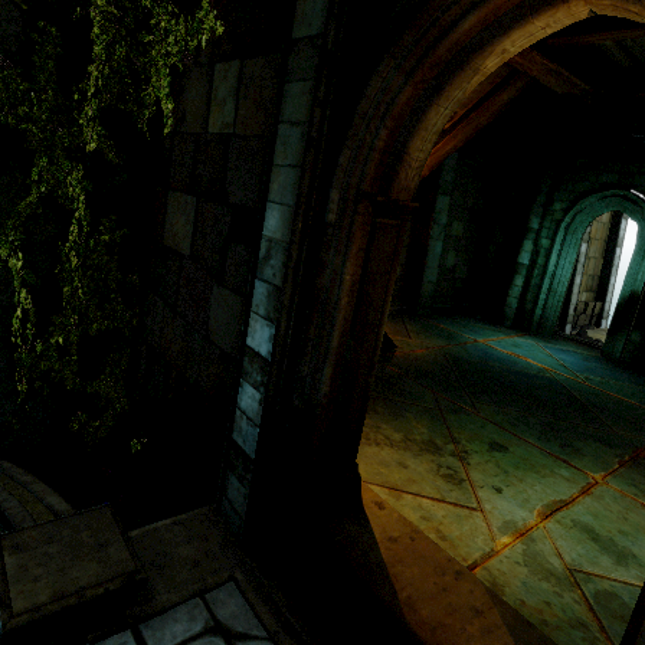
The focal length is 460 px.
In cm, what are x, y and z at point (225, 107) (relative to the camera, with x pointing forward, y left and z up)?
(476, 107, 235)

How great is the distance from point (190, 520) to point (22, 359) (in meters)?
3.55

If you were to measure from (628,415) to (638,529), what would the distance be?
13.3 feet

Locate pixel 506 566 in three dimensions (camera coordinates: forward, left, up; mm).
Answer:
(4659, -1693, -2254)

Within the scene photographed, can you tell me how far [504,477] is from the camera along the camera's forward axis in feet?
20.2

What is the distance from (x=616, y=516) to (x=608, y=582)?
1.34 m

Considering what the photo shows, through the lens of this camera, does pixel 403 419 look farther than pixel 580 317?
No

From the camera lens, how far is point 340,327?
3605 mm

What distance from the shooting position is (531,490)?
6.00m

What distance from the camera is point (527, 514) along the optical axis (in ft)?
18.1

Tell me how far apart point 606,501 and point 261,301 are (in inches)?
200

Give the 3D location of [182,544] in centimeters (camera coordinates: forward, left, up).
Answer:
(428, 129, -199)

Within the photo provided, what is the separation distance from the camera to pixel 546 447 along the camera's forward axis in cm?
721

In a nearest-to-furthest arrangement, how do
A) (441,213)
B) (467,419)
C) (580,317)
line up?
(467,419), (441,213), (580,317)

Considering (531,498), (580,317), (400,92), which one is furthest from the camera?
(580,317)

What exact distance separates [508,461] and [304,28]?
583 centimetres

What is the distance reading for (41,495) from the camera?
4716 mm

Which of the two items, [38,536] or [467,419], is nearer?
[38,536]

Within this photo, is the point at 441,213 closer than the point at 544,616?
No

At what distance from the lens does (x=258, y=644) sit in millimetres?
3645

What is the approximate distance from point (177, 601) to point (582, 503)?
4781 millimetres

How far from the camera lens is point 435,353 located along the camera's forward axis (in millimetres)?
10555

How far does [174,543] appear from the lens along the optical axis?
4281 millimetres
